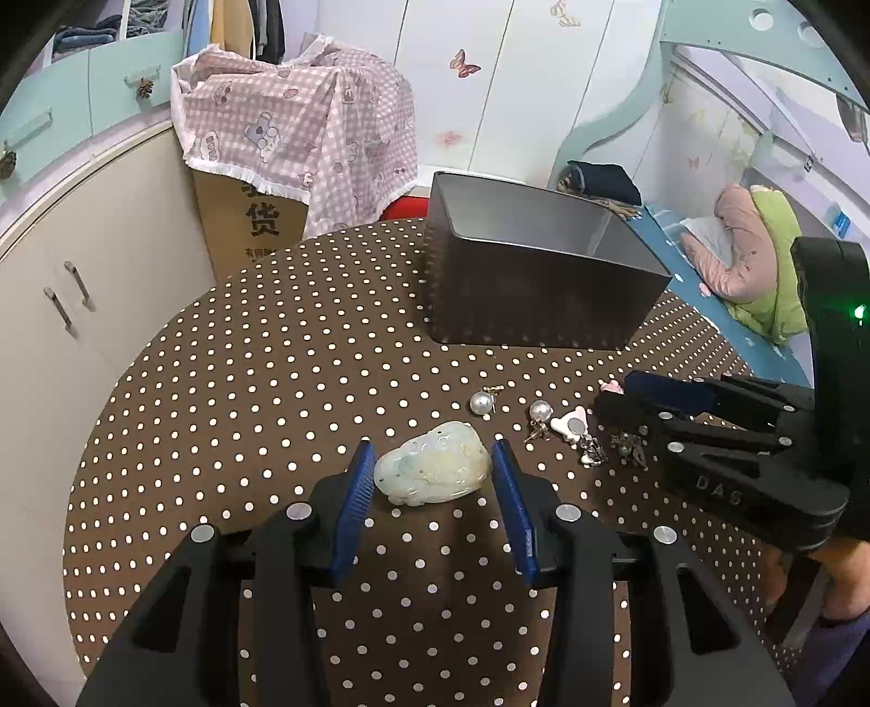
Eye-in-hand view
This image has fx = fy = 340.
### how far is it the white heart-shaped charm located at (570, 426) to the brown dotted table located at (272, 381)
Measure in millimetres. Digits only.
154

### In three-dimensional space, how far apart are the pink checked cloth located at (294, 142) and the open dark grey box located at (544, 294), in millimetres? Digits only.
680

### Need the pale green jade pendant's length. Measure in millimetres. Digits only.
42

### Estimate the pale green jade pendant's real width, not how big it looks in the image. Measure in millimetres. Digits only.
27

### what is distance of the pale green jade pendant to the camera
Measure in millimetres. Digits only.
117

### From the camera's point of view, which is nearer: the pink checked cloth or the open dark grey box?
open dark grey box

